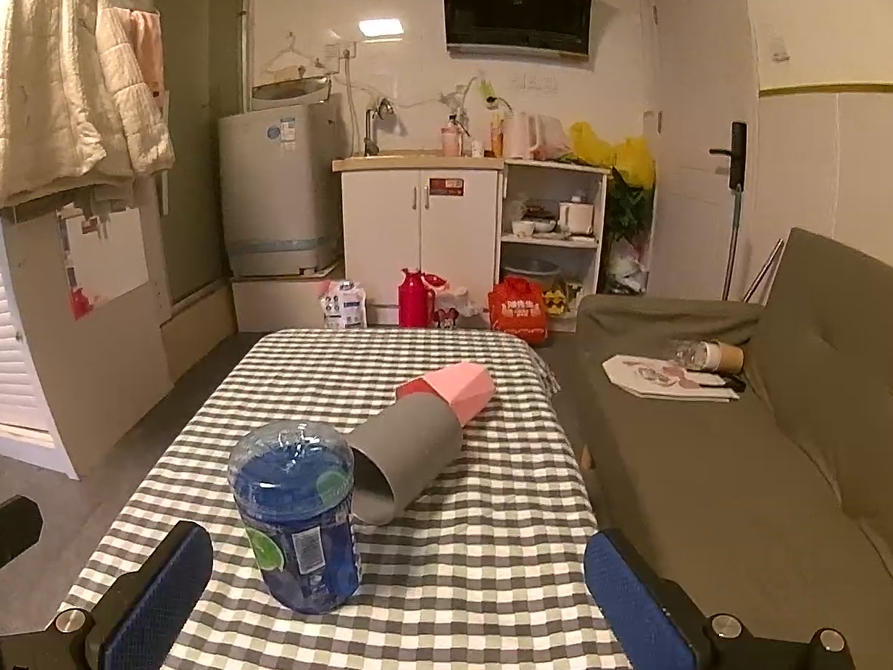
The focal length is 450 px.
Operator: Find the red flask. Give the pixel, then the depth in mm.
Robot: (412, 299), 1687 mm
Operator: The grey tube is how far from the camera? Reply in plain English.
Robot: I'd estimate 319 mm.
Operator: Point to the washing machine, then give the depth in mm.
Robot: (278, 194), 1776 mm
